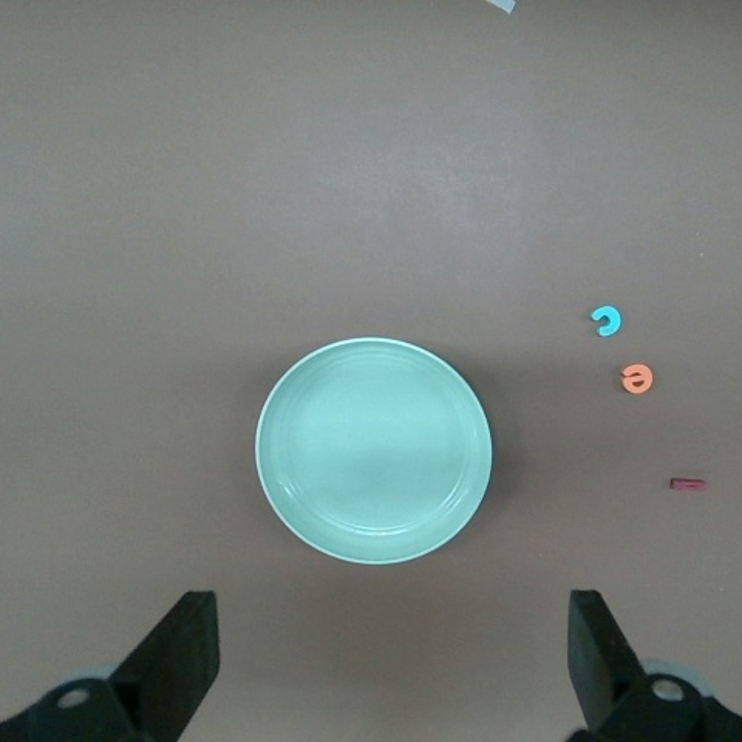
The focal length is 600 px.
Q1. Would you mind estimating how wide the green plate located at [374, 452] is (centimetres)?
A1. 19.6 cm

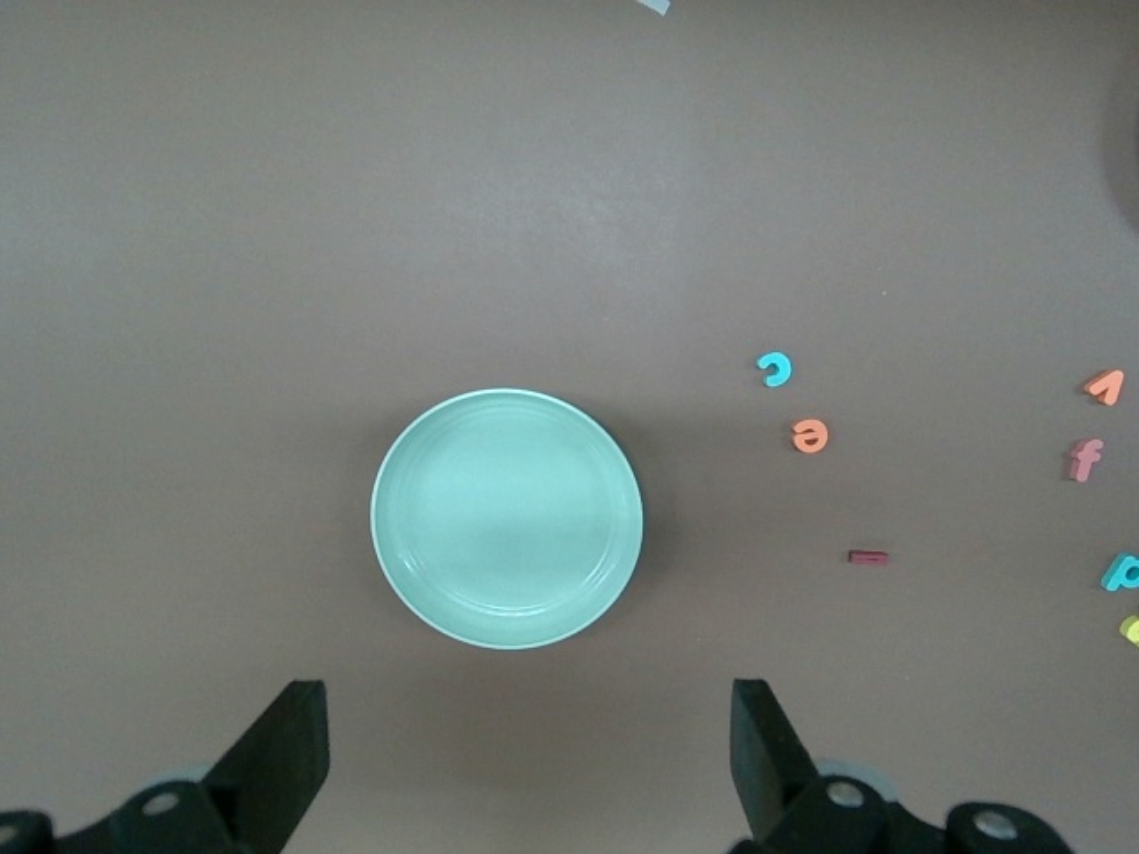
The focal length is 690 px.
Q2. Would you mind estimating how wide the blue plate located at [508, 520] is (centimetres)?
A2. 19.6 cm

